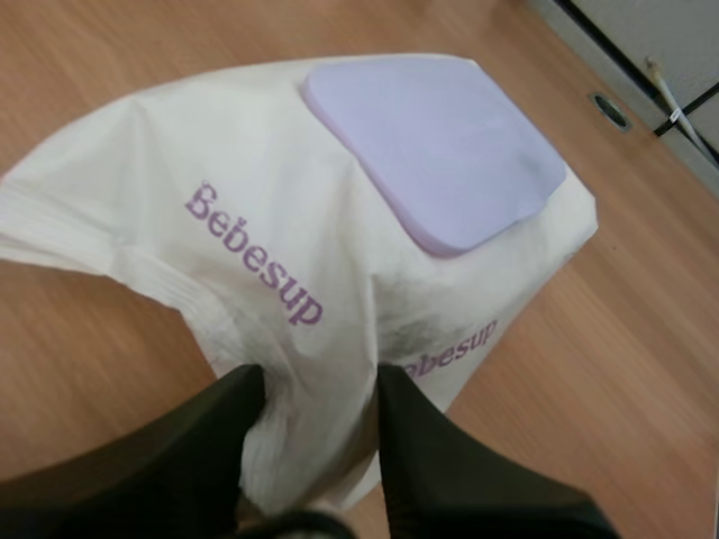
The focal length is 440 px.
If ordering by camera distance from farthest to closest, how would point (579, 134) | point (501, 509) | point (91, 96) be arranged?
point (579, 134)
point (91, 96)
point (501, 509)

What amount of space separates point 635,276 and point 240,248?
0.343 meters

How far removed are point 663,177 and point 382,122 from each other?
541mm

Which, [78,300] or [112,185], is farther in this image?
[78,300]

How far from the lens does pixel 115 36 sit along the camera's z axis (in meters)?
0.221

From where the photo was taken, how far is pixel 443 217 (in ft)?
0.377

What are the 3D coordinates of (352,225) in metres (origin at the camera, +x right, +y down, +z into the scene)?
(-0.004, -0.010, 0.105)

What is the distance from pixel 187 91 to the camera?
10.9cm

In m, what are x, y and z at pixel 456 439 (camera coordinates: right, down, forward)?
(0.015, 0.028, 0.071)

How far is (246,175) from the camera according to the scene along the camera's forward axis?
4.15 inches

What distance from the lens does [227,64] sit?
248mm

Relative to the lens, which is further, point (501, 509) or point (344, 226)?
point (344, 226)

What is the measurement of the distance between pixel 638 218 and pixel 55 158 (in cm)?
45.8

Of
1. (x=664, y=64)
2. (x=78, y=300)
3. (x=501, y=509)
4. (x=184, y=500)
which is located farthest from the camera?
(x=664, y=64)

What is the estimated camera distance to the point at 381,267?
105 mm

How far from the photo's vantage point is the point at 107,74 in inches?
8.06

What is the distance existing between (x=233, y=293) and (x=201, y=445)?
0.039m

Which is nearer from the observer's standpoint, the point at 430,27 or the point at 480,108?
the point at 480,108

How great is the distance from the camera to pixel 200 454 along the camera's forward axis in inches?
3.18

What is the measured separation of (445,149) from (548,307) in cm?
17.2

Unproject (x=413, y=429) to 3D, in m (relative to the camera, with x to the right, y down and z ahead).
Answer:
(0.008, 0.028, 0.076)

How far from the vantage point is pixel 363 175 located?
10.9cm
